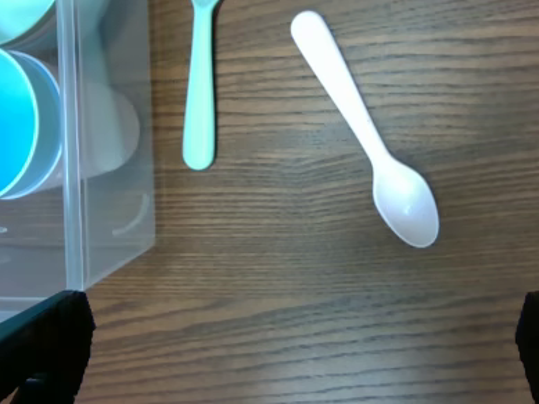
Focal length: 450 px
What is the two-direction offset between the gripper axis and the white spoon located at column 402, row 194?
61 millimeters right / 62 millimeters down
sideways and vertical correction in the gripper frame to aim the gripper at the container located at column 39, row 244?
191 millimeters left / 126 millimeters down
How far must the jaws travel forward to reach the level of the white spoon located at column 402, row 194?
161 millimeters
